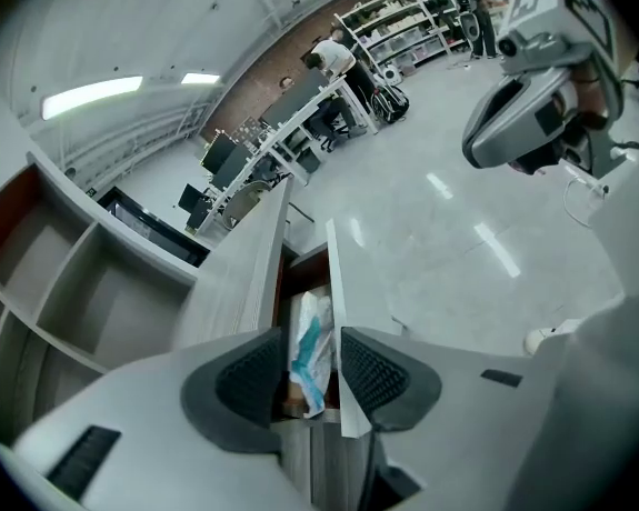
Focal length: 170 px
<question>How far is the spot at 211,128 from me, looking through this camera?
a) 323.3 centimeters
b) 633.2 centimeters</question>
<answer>a</answer>
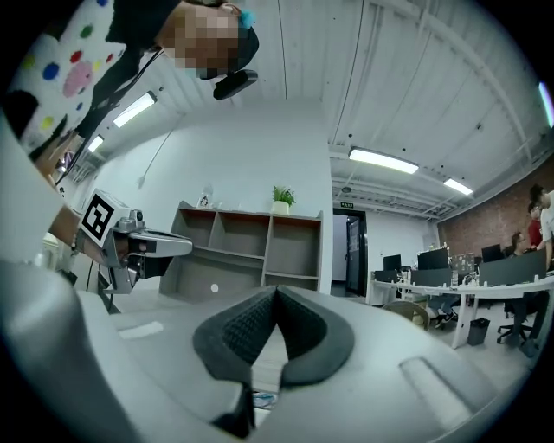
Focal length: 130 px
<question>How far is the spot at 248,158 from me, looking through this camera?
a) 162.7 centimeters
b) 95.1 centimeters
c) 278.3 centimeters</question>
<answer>b</answer>
